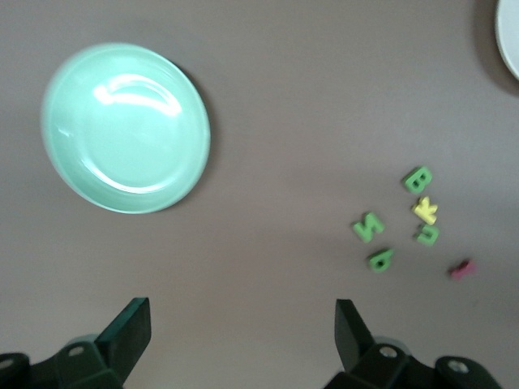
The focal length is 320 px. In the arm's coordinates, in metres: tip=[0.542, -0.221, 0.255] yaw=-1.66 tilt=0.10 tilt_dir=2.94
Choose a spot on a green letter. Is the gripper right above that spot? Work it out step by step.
Green letter: pixel (371, 224)
Where the gripper would land: (256, 209)
Error right in the picture ~ 0.153 m
Error up in the picture ~ -0.023 m
Picture right, in the arm's axes = (cos(yaw), sin(yaw)) = (cos(-1.66), sin(-1.66)) = (-0.089, -0.996)
Picture up, in the arm's axes = (-sin(yaw), cos(yaw)) = (0.996, -0.089)
Move = error right * picture right + error up * picture up = 0.153 * (-0.089, -0.996) + (-0.023) * (0.996, -0.089) = (-0.037, -0.150) m
Goal = tip + move = (0.542, -0.221) + (-0.037, -0.150) = (0.505, -0.371) m
Length of the move = sqrt((-0.037)**2 + (-0.150)**2) = 0.154 m
Lined up (within 0.02 m)? 0.154 >= 0.02, so no
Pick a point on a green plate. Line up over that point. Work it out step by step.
Green plate: pixel (125, 123)
Where the gripper would land: (256, 209)
Error right in the picture ~ -0.162 m
Error up in the picture ~ 0.114 m
Picture right, in the arm's axes = (cos(yaw), sin(yaw)) = (cos(-1.66), sin(-1.66)) = (-0.089, -0.996)
Picture up, in the arm's axes = (-sin(yaw), cos(yaw)) = (0.996, -0.089)
Move = error right * picture right + error up * picture up = -0.162 * (-0.089, -0.996) + 0.114 * (0.996, -0.089) = (0.128, 0.151) m
Goal = tip + move = (0.542, -0.221) + (0.128, 0.151) = (0.670, -0.070) m
Length of the move = sqrt(0.128**2 + 0.151**2) = 0.198 m
Lined up to begin with (within 0.02 m)? 0.198 >= 0.02, so no
